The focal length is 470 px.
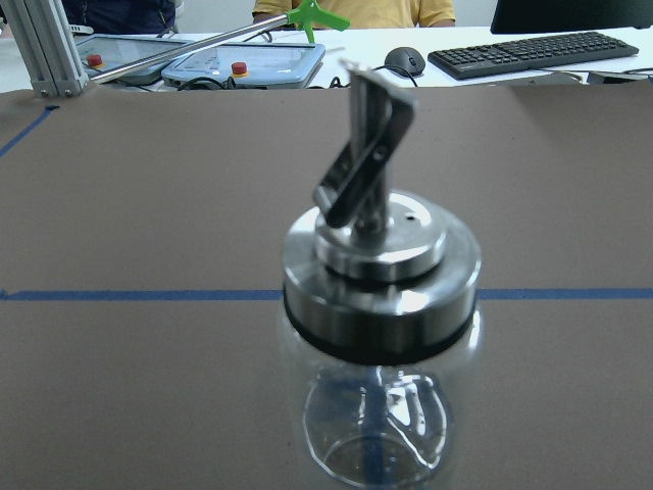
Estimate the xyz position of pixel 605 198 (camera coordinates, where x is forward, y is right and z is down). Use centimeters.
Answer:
(42.9, 25.3, -4.1)

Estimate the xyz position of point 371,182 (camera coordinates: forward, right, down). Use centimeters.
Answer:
(10.4, 1.0, -1.4)

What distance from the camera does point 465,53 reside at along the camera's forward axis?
1.008 meters

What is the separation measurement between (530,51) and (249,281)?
0.927 meters

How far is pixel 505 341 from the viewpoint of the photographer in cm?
30.4

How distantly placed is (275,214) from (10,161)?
0.316 metres

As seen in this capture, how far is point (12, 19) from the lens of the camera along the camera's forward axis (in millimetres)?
580

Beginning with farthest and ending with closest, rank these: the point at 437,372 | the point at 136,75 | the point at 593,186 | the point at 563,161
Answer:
the point at 136,75 → the point at 563,161 → the point at 593,186 → the point at 437,372

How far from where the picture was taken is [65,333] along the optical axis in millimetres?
318

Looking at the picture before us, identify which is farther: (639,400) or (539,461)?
(639,400)

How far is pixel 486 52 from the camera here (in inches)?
39.71

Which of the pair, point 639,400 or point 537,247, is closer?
point 639,400

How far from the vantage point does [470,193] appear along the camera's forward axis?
0.440m

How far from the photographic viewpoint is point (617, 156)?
1.602 ft

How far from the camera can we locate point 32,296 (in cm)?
34.6

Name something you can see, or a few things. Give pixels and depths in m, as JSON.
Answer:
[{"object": "bottle", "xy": [378, 337], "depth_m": 0.108}]

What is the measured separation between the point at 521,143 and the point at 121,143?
44.7 cm

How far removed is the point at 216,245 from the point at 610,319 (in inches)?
11.61
